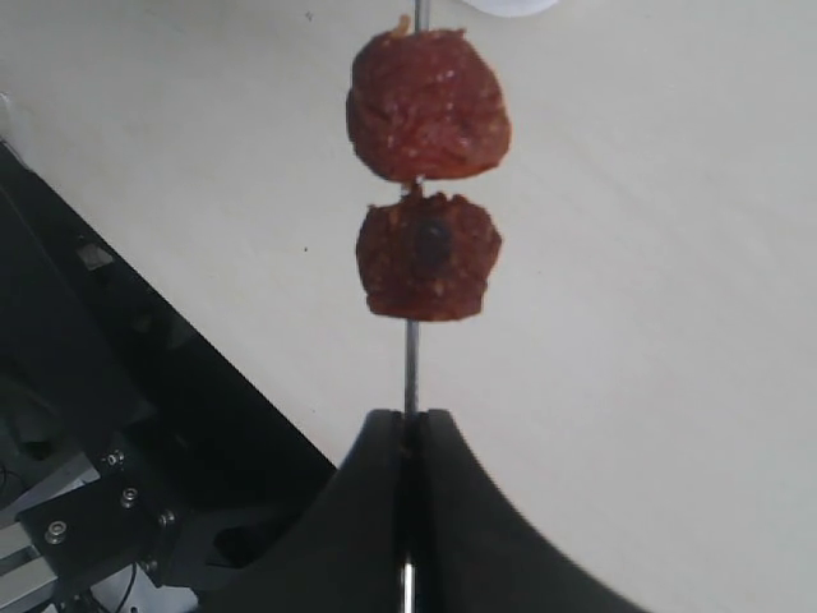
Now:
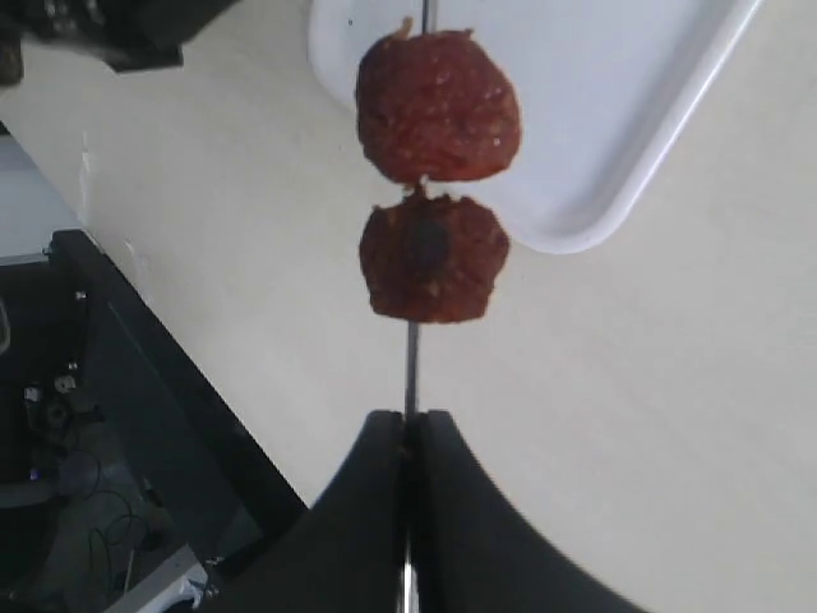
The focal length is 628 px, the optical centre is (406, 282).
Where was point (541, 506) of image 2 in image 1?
[488, 305]
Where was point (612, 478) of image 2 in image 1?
[564, 260]
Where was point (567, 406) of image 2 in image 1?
[520, 193]
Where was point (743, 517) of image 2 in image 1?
[697, 272]
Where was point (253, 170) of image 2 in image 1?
out of view
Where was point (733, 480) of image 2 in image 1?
[689, 236]
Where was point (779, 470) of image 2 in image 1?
[736, 216]
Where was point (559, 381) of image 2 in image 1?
[512, 167]
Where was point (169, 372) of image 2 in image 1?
[56, 246]
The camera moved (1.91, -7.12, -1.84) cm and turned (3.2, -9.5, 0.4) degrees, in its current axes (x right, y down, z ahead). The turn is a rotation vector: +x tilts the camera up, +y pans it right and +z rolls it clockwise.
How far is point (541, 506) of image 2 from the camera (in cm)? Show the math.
In image 1: (488, 305)
Lens distortion: small
Corrected for the turn = (488, 305) rotated by (-3.2, 9.5, -0.4) degrees = (598, 341)
Shift in y = 341 - 506 = -165 px
Pixels from centre = 341 - 282 = 59 px
Depth = (focal length × move down - pixels from centre × move ahead) / shift = (628 × (-7.12) - 59 × (-1.84)) / (-165) = (-4471.36 - (-108.56)) / (-165) = -4362.8 / (-165) = 26.4 cm
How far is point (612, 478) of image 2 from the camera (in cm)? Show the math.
In image 1: (564, 260)
Lens distortion: small
Corrected for the turn = (564, 260) rotated by (-3.2, 9.5, -0.4) degrees = (681, 293)
Shift in y = 293 - 478 = -185 px
Pixels from centre = 293 - 282 = 11 px
Depth = (focal length × move down - pixels from centre × move ahead) / shift = (628 × (-7.12) - 11 × (-1.84)) / (-185) = (-4471.36 - (-20.24)) / (-185) = -4451.12 / (-185) = 24.1 cm
